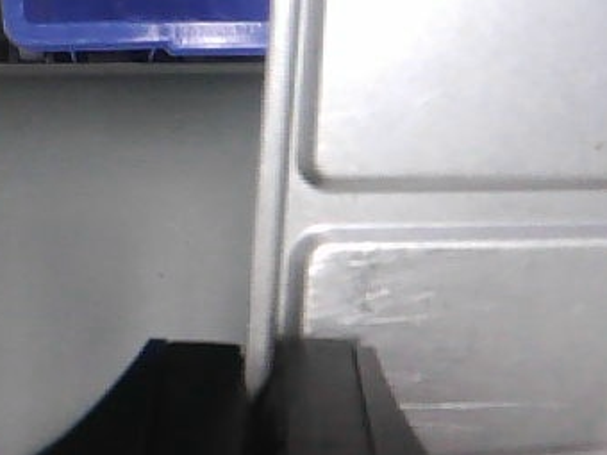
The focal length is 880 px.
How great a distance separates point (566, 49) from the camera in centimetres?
12.9

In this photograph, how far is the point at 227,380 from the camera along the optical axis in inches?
4.19

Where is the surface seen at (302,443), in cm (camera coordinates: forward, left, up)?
(9.1, 0.0, -2.2)

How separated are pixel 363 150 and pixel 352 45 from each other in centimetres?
1.5

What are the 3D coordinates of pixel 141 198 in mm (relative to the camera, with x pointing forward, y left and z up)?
(917, 170, 30)

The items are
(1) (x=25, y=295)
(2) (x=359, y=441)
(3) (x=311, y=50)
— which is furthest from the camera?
(1) (x=25, y=295)

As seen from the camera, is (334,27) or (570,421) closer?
(334,27)

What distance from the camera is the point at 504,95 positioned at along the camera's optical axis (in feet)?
0.421

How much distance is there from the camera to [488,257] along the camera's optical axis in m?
0.134

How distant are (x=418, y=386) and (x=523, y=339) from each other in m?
0.018

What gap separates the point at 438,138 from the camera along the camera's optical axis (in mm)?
127

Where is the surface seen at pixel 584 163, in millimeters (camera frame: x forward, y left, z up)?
(134, -41, 10)

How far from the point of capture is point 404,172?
0.127 m

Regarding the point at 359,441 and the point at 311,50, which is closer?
the point at 359,441

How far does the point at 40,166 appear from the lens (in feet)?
2.953

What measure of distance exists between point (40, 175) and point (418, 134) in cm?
82.9

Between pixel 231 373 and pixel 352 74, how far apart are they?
0.145 ft

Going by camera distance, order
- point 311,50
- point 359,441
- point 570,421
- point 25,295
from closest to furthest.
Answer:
point 359,441 < point 311,50 < point 570,421 < point 25,295

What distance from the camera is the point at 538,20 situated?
12.7 centimetres

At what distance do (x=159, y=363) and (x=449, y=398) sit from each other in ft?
0.167

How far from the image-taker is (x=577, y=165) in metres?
0.134

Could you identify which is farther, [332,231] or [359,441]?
[332,231]

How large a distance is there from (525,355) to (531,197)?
0.025 m
